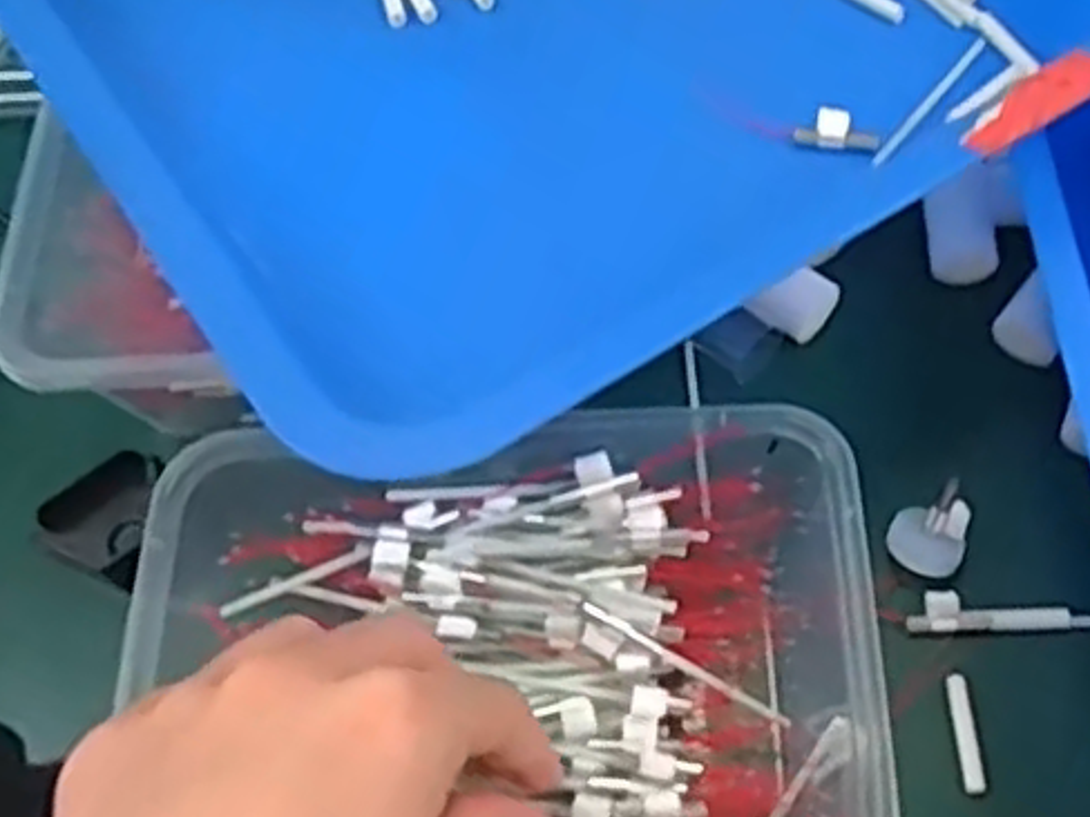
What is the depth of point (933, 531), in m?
0.34
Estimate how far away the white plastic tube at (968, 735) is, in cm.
33.6
